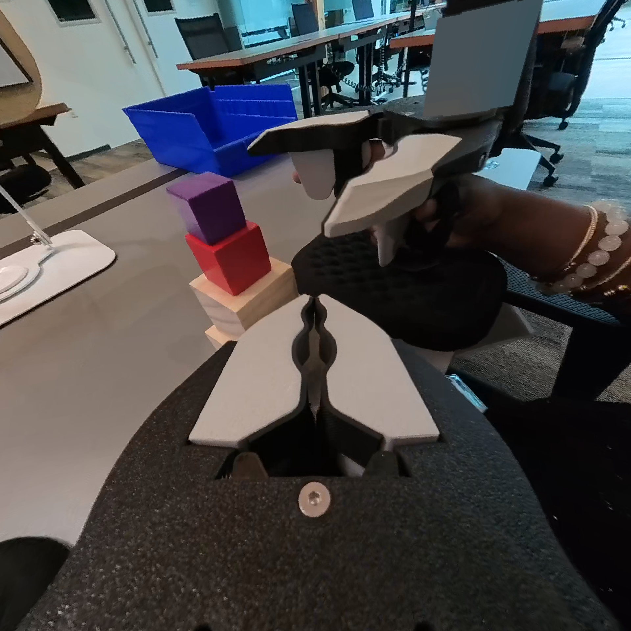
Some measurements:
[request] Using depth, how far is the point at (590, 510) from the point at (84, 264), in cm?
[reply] The distance is about 49.0 centimeters.
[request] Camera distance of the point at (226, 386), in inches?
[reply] That's 3.1 inches.
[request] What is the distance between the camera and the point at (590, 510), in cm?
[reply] Maybe 12.3 centimeters.
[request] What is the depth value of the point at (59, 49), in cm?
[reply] Close to 301.6 centimeters.
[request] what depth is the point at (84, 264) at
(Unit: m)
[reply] Roughly 0.331 meters.
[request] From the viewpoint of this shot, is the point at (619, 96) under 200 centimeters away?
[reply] nope
